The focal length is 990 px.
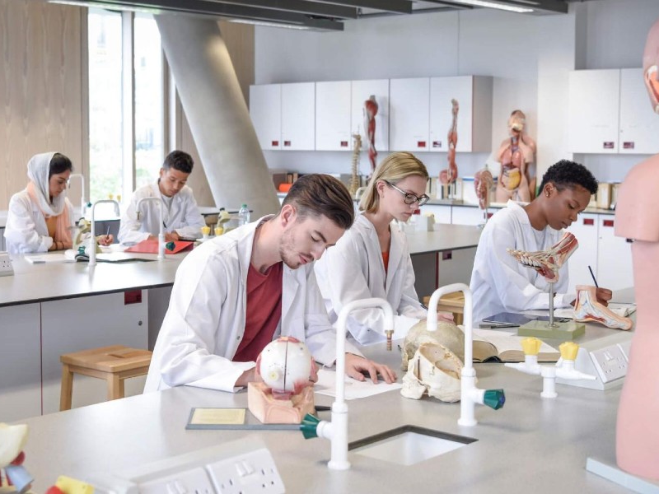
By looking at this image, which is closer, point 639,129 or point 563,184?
point 563,184

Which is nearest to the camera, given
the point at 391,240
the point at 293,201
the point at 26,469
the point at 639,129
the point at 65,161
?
the point at 26,469

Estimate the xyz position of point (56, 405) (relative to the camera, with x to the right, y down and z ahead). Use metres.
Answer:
(-1.19, 0.69, 4.29)

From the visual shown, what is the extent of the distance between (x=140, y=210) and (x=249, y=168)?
2.28m

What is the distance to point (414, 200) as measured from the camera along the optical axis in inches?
141

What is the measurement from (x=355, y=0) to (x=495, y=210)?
2841mm

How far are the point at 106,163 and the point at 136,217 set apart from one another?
12.9 ft

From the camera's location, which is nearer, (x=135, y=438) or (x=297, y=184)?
(x=135, y=438)

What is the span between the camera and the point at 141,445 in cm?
207

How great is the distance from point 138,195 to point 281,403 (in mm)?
4885

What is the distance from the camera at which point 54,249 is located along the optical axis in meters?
6.23

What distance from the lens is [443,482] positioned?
1.86 m

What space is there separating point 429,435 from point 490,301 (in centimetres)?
200

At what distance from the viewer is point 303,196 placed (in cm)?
263

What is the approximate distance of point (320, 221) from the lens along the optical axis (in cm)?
261

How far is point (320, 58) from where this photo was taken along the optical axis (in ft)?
35.4

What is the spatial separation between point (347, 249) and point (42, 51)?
646cm

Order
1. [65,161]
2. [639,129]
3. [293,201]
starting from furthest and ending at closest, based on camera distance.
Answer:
[639,129]
[65,161]
[293,201]

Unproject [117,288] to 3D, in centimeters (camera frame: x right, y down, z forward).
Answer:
(-95, 19, 443)

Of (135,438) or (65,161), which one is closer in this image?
(135,438)

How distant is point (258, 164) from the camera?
9.17 meters

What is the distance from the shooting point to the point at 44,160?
20.7 feet

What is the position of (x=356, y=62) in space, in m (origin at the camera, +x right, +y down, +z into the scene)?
(0.28, -1.95, 10.52)
